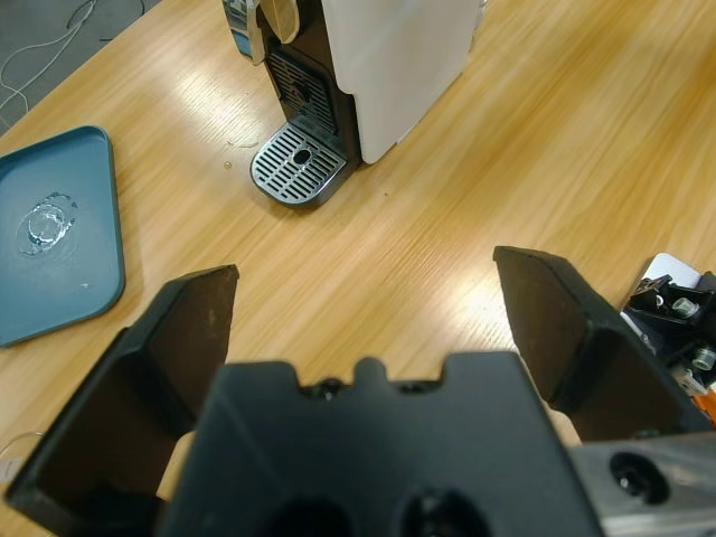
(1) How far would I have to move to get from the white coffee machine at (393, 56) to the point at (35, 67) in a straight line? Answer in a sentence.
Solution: Taking depth into account, the white coffee machine at (393, 56) and the point at (35, 67) are 222.7 cm apart.
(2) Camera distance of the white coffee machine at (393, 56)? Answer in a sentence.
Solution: Measured from the camera, the white coffee machine at (393, 56) is 26.1 cm away.
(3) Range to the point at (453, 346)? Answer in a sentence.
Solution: Relative to the camera, the point at (453, 346) sits at a depth of 30.0 cm.
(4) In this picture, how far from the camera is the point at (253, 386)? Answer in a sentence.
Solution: From where the picture was taken, the point at (253, 386) is about 5.6 cm away.
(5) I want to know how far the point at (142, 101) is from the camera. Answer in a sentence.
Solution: The camera is separated from the point at (142, 101) by 40.4 cm.
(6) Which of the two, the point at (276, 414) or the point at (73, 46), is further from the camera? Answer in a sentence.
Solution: In terms of distance to the camera, between the point at (276, 414) and the point at (73, 46) the larger belongs to the point at (73, 46).
